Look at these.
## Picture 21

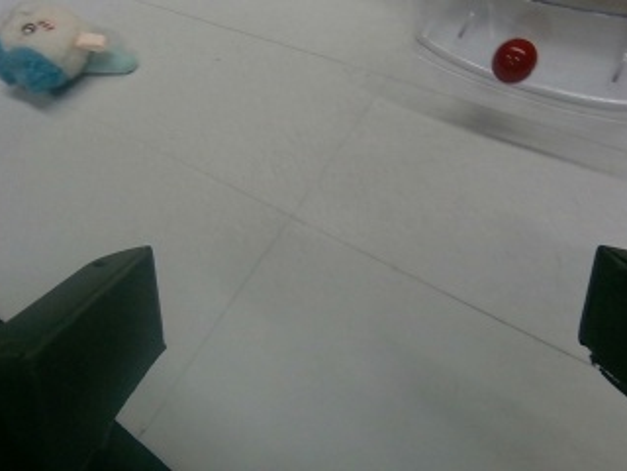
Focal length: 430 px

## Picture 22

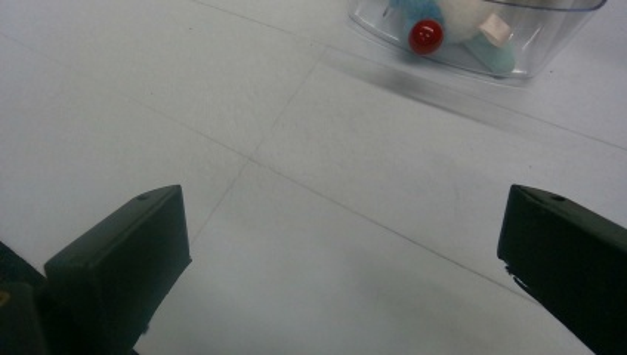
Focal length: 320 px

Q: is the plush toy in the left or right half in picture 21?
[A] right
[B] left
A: B
